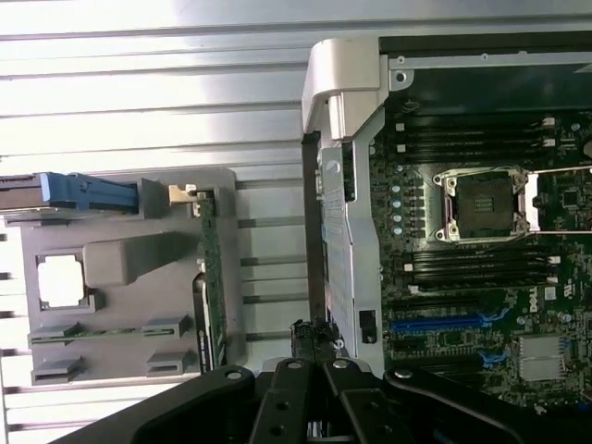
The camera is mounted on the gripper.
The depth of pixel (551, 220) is 37 cm.
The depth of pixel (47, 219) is 33 cm.
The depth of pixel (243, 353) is 38 cm.
